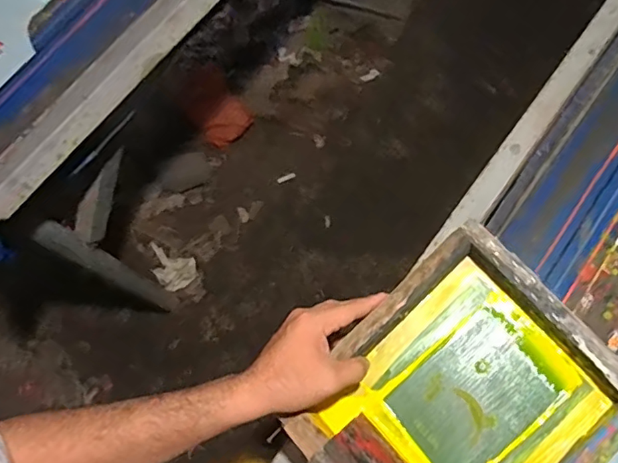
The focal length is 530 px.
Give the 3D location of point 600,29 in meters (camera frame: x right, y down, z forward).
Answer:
(0.408, -0.282, 0.720)

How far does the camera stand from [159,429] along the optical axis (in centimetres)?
45.4

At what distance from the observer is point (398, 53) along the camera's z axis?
183.5 centimetres

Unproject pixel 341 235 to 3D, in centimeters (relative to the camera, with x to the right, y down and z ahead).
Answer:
(11.2, 1.3, 174.3)

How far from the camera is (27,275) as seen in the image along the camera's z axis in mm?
1698

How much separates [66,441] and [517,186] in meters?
0.616

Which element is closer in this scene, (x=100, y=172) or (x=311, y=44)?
(x=100, y=172)

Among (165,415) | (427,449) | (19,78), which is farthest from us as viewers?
(19,78)

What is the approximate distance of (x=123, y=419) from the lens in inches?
17.89

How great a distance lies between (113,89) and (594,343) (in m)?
0.702

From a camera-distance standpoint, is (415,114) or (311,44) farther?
(311,44)

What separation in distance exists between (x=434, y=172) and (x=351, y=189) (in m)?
0.275

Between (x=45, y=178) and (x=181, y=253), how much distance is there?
905 mm

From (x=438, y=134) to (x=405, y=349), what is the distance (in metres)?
1.247

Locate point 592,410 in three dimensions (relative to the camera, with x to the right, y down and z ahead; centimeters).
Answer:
(27.8, 17.5, 48.4)

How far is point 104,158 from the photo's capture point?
0.957 m

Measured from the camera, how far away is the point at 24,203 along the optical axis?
2.439 ft

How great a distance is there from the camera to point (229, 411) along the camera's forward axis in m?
0.461

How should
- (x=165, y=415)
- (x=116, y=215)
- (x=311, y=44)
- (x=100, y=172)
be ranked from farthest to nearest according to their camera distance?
(x=311, y=44) > (x=116, y=215) > (x=100, y=172) > (x=165, y=415)

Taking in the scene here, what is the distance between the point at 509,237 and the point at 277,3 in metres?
1.522

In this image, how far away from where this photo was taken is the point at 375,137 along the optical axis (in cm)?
167.9

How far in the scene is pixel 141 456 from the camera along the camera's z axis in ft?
1.509

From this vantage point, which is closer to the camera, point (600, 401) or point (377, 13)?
point (600, 401)
